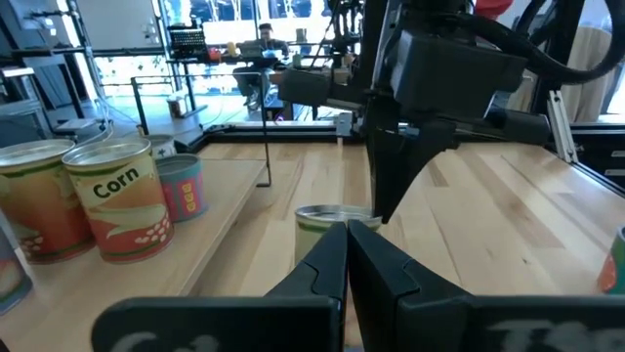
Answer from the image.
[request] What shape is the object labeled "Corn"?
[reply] It is a cylinder.
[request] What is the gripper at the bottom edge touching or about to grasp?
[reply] It is at a can with a silver metal lid.
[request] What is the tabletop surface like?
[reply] It is a light wooden surface with visible planks.
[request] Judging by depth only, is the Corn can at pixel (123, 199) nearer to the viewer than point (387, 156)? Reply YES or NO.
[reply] NO
